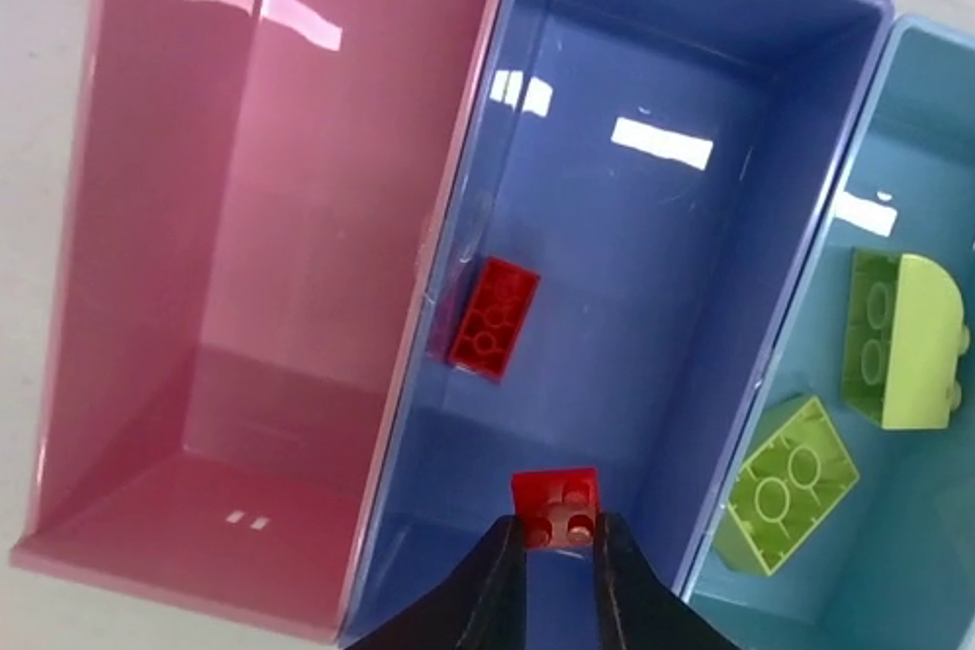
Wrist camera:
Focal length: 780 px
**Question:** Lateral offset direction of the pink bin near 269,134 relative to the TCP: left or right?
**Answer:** left

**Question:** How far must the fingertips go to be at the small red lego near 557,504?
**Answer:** roughly 0.6 centimetres

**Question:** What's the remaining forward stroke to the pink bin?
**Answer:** roughly 12.0 centimetres

